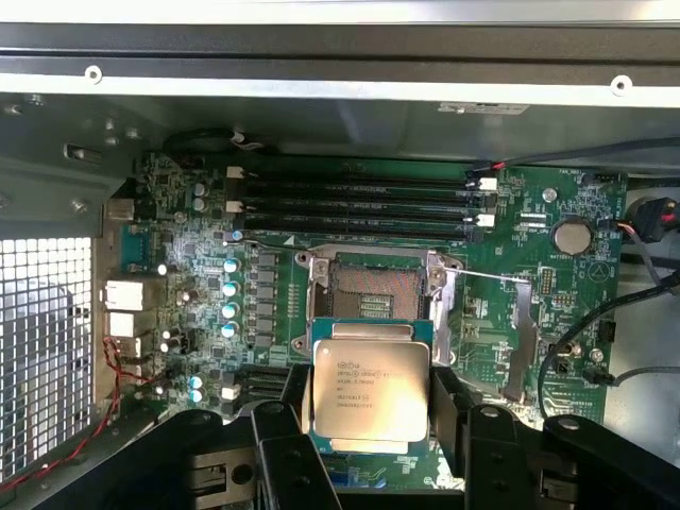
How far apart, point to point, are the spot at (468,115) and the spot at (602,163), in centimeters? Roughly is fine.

13

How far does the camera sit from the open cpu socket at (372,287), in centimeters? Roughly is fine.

26

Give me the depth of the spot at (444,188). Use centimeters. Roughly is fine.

25

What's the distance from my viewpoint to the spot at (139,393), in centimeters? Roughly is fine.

27

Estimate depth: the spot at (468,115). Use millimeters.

159

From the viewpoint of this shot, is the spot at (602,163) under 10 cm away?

no

